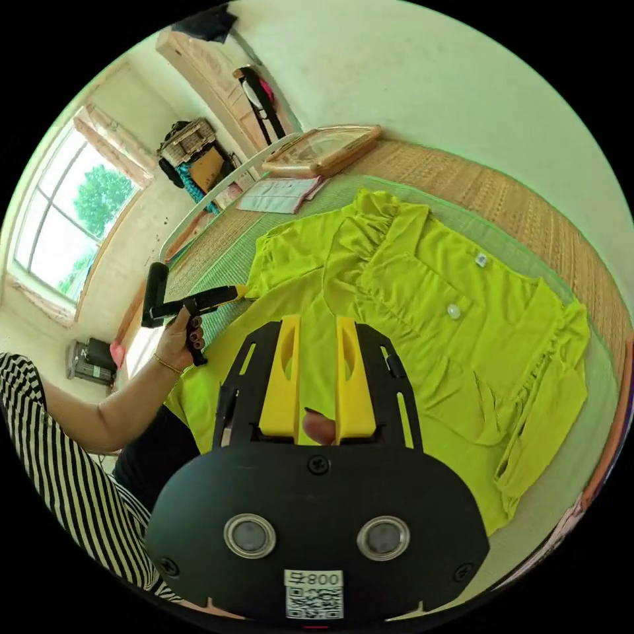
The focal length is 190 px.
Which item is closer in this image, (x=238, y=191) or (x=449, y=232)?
(x=449, y=232)

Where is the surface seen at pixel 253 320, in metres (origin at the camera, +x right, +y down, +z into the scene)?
(-0.152, -0.004, 0.410)

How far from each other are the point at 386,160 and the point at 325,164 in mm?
230

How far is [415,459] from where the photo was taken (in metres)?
0.044

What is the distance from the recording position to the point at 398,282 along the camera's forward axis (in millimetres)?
329

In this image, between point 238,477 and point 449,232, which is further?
point 449,232

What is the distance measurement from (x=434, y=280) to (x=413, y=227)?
0.137 meters

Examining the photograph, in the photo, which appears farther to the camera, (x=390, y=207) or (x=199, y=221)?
(x=199, y=221)

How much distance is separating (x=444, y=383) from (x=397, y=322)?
0.131 m

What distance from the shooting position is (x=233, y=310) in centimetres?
46.4

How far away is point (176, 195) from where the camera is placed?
2.116 meters

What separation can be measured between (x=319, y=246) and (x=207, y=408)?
18.81 inches

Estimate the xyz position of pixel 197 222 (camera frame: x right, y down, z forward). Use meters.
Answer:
(-2.122, -1.738, 2.551)

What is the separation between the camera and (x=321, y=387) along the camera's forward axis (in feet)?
1.037

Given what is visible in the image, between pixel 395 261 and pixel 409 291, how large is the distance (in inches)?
2.79

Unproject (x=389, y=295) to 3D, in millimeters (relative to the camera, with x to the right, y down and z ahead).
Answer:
(129, -49, 328)

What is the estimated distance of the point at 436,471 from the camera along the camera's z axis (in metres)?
0.040

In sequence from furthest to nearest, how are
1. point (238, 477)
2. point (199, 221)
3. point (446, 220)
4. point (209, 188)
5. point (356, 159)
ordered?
point (199, 221), point (209, 188), point (356, 159), point (446, 220), point (238, 477)

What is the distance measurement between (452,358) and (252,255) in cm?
57.5

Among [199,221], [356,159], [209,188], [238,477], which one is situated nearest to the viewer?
[238,477]

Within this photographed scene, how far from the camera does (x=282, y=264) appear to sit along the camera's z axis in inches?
17.72

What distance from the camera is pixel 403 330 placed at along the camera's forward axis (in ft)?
0.982

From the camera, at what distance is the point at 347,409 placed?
6.6cm
